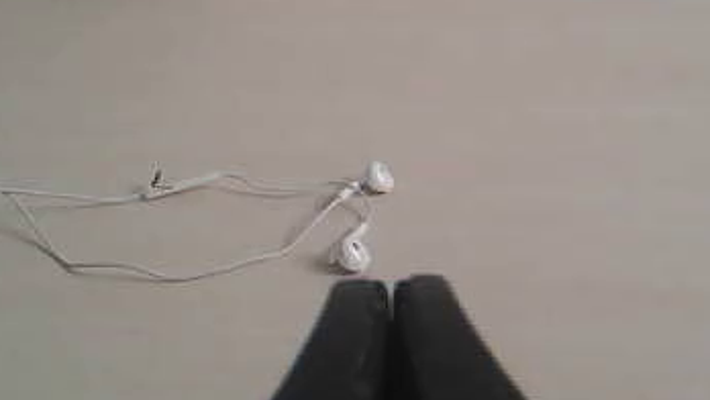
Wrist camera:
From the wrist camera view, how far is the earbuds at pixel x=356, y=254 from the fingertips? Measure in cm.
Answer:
The earbuds at pixel x=356, y=254 lies roughly 34.0 cm from the fingertips.
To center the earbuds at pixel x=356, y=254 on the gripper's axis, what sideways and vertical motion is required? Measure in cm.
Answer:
The sideways and vertical offset from the gripper's axis to the earbuds at pixel x=356, y=254 is 0.7 cm to the left and 16.3 cm down.
